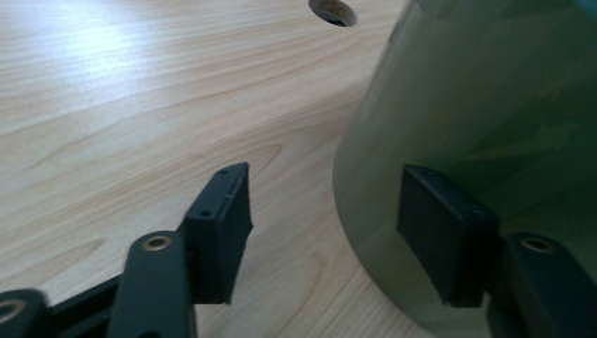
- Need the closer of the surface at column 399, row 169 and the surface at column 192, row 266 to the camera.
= surface at column 192, row 266
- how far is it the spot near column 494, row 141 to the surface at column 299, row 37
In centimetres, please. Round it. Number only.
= 20
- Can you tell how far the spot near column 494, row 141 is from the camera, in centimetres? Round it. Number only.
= 8
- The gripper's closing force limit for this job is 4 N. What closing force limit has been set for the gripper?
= The closing force limit is set to 4 N.
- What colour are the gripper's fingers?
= The gripper's fingers are black.
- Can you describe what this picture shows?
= Two gripper fingers are seen close up over a table, with a large, smooth, curved-edged object on the right and a round hole in the tabletop near the top.
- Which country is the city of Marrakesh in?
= Morocco
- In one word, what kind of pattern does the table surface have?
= Woodgrain
